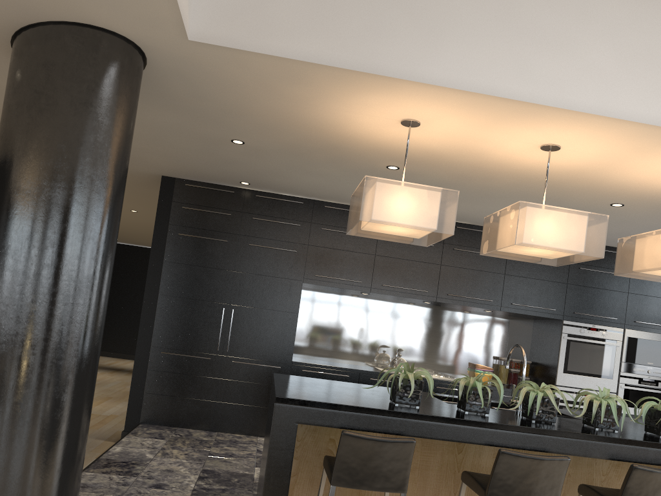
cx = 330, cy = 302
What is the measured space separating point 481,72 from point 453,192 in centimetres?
63

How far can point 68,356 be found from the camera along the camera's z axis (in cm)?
277

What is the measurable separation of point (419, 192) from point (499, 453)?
4.76 feet

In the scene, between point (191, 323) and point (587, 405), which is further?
point (191, 323)

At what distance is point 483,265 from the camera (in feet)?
20.1

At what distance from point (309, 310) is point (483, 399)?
3.64 metres

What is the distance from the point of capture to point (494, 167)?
13.5ft

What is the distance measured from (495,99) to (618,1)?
86 cm

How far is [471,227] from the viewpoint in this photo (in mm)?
6126

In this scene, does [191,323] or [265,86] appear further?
[191,323]

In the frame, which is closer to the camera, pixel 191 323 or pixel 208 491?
pixel 208 491

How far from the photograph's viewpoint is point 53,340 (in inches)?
108

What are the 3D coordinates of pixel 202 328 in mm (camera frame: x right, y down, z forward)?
(-1302, 262, 5791)

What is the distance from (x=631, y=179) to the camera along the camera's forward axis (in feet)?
13.1

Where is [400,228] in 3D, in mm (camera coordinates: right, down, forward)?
(417, -439, 3395)

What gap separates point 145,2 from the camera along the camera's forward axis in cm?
250

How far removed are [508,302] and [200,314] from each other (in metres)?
3.26

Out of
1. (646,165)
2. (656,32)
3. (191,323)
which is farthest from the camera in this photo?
(191,323)

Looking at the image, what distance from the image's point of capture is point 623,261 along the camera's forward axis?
3.80m

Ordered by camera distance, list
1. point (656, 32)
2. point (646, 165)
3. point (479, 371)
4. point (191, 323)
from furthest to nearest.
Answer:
point (479, 371) > point (191, 323) > point (646, 165) > point (656, 32)

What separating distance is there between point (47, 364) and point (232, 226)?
3325 millimetres

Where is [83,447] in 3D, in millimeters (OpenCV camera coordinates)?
(-1276, 747, 2945)

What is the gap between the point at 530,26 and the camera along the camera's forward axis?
2.98 m
